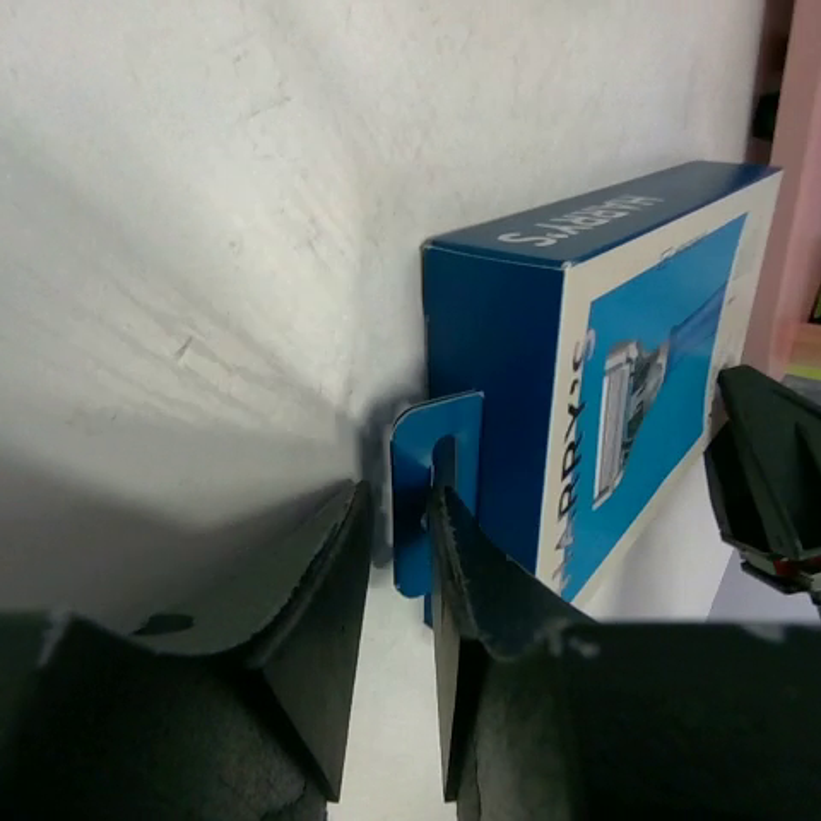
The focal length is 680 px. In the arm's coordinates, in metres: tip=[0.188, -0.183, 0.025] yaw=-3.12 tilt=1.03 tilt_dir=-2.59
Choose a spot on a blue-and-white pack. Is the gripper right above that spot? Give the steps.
Blue-and-white pack: pixel (589, 312)
Spot straight below the gripper: (398, 495)
Gap right in the image ≈ 0.030 m
Gap up in the image ≈ 0.039 m
Image right, in the arm's axes = (cos(yaw), sin(yaw)) = (cos(-3.12), sin(-3.12)) = (-1.000, -0.022)
Image up, in the arm's axes = (-sin(yaw), cos(yaw)) = (0.022, -1.000)
Move = gap right × image right + gap up × image up = 0.030 × (-1.000, -0.022) + 0.039 × (0.022, -1.000) = (-0.029, -0.040) m
Target = tip + move = (0.188, -0.183) + (-0.029, -0.040) = (0.159, -0.223) m
Distance to move = √((-0.029)² + (-0.040)²) = 0.049 m
Lined up (within 0.02 m)? 0.049 ≥ 0.02, so no
